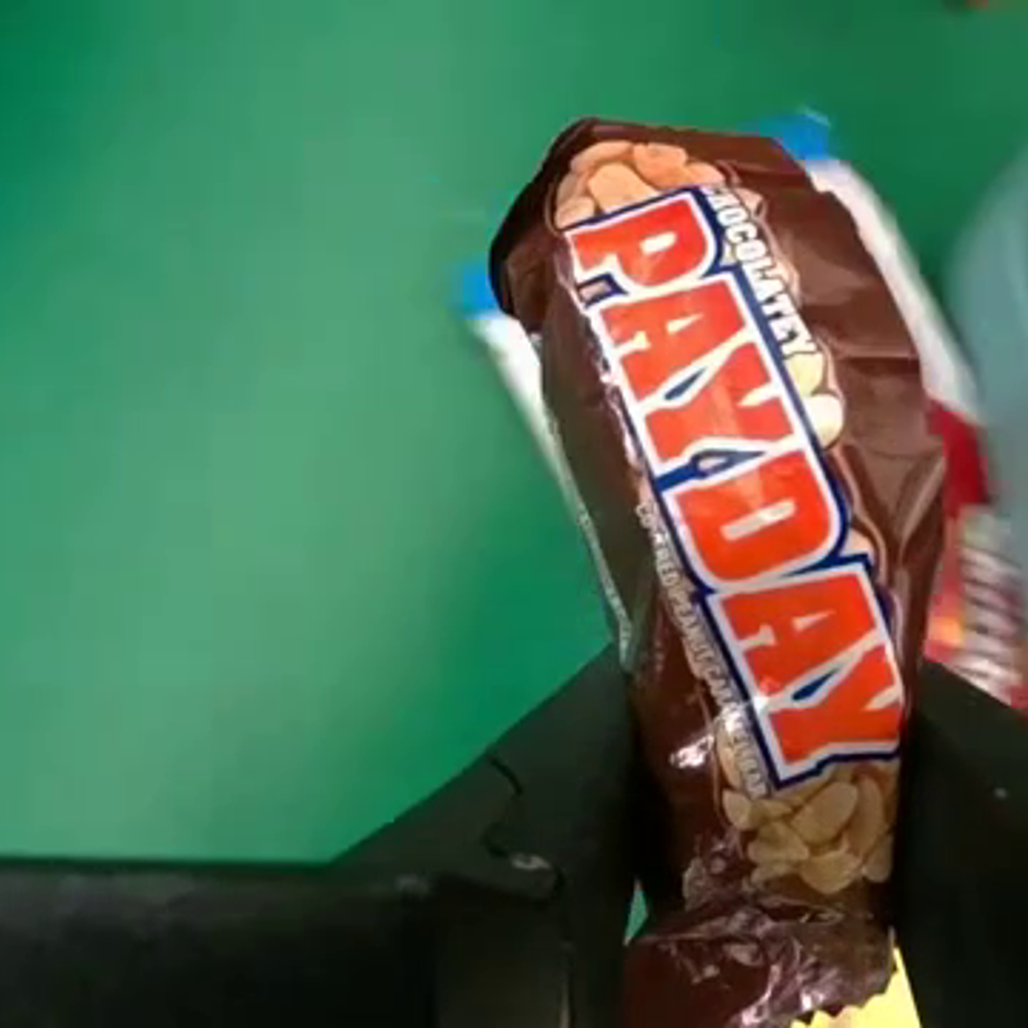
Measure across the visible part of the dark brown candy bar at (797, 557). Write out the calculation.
True size ~ 3.0 cm
Edges: (610, 591), (944, 532)
Apparent size = sqrt((944 - 610)**2 + (591 - 532)**2) = 339 px
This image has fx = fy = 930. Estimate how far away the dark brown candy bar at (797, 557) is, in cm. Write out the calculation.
Distance = focal length * true size / apparent size = 930 * 3.0 / 339 = 8.2 cm
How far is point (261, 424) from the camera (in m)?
0.179
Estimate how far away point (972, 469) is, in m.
0.208
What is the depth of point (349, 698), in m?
0.172
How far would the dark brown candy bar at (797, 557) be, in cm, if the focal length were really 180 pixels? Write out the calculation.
Distance = focal length * true size / apparent size = 180 * 3.0 / 339 = 1.6 cm
